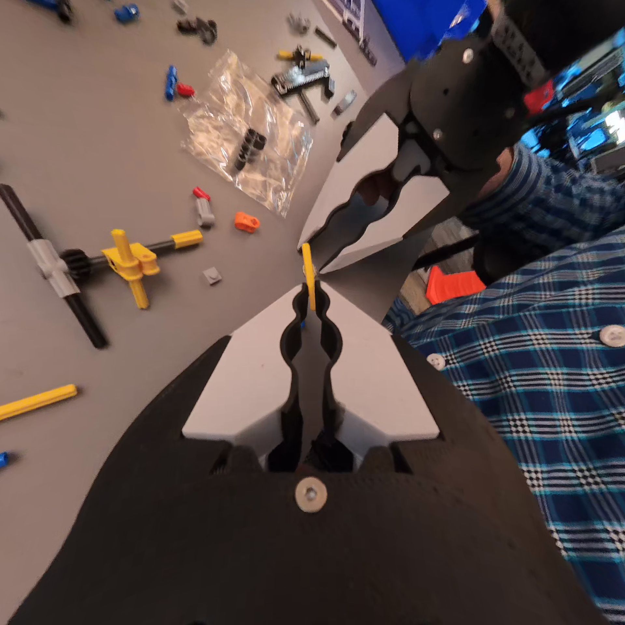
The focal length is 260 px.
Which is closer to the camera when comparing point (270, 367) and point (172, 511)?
point (172, 511)

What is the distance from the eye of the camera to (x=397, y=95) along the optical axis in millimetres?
166

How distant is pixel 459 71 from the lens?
156 mm

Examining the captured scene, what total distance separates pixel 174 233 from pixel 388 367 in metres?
0.140

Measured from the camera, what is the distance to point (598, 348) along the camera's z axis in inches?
5.34

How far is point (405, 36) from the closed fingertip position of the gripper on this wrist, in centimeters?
54.1

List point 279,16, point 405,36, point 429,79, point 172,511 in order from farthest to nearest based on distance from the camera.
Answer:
point 405,36 > point 279,16 > point 429,79 > point 172,511

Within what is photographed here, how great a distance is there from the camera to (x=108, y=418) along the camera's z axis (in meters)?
0.116

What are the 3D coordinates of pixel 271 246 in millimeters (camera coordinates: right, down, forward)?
(-30, -48, 191)

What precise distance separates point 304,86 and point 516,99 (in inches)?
7.33

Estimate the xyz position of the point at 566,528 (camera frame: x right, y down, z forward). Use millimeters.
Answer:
(104, 89, 108)

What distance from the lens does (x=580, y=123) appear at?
166.31 inches

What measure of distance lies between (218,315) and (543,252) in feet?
1.270

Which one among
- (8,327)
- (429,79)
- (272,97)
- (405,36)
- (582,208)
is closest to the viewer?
(8,327)

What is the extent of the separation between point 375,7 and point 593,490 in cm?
65.5

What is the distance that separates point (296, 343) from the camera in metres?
0.107

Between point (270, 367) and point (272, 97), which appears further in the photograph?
point (272, 97)

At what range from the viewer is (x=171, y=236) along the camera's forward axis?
0.145 metres

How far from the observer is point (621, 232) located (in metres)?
0.207

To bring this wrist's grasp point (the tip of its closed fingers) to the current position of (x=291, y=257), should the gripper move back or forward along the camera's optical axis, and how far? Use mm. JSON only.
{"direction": "forward", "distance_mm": 47}

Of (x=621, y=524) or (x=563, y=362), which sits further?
(x=563, y=362)

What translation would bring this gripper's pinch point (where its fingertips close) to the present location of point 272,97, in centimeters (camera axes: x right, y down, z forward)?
(-3.3, -16.1, 6.3)

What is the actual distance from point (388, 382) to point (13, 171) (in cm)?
17.9

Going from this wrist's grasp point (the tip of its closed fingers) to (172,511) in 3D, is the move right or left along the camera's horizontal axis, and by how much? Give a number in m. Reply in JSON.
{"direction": "left", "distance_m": 0.025}

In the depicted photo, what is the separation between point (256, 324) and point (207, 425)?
4.3 cm

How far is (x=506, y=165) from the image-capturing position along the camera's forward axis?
259mm

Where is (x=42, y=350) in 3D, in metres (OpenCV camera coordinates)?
(-0.112, 0.016, 0.108)
